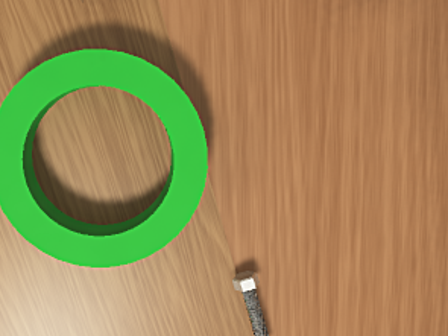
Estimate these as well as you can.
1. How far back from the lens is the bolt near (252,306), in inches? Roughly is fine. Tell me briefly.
In camera coordinates, the bolt near (252,306) has a depth of 12 in.
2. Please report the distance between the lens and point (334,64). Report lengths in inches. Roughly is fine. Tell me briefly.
Point (334,64) is at a depth of 12 in.
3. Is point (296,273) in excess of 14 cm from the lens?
yes
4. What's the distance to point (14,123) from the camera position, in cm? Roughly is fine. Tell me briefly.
From the viewpoint of this photo, point (14,123) is 25 cm away.
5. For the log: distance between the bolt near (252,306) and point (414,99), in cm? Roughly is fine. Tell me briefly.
The straight-line distance between the bolt near (252,306) and point (414,99) is 14 cm.
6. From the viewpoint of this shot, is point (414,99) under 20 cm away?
no
